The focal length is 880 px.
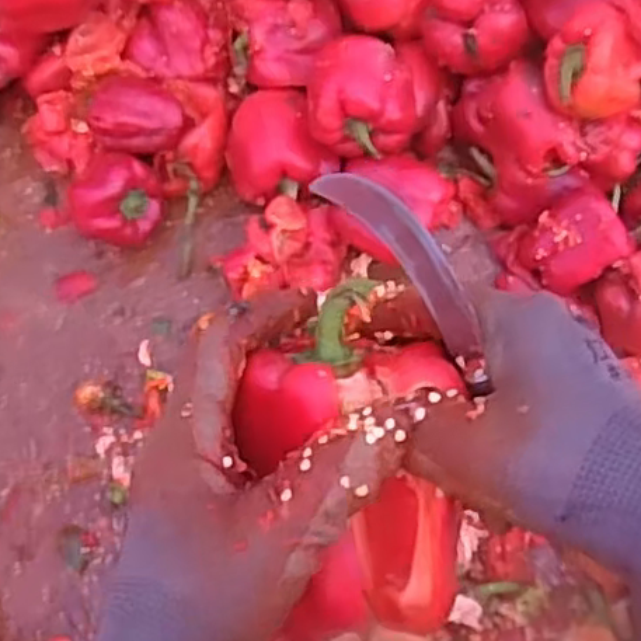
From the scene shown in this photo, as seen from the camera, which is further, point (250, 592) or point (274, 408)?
point (274, 408)

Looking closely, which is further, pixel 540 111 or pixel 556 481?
pixel 540 111

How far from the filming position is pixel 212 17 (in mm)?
828

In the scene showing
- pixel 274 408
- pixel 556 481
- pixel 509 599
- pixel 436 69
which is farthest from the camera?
pixel 436 69

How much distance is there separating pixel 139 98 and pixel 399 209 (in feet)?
1.768

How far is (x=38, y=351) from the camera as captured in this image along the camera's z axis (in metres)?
0.807

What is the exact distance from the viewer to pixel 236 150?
812mm

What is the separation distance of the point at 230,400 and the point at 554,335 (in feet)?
0.374

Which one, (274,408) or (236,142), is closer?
(274,408)

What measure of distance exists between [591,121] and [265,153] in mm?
277

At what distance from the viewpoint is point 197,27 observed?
0.827 m

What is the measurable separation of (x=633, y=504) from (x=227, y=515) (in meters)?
0.126

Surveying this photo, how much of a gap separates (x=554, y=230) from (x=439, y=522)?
0.491 metres

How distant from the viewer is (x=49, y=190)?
0.860 meters

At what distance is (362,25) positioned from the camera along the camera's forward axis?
0.804 m

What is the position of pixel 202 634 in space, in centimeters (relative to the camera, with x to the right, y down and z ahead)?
(-3.7, 9.8, 27.0)

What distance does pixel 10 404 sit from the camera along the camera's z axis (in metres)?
0.792

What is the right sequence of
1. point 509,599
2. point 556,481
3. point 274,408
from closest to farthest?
point 556,481 < point 274,408 < point 509,599

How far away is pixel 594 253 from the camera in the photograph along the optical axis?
0.744 m

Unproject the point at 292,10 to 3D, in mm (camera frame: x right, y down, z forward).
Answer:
(-24, -272, 782)

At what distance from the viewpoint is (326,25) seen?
79.6 cm

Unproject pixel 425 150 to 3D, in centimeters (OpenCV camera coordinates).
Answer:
(10.0, -16.1, 83.7)

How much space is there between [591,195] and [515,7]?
172mm
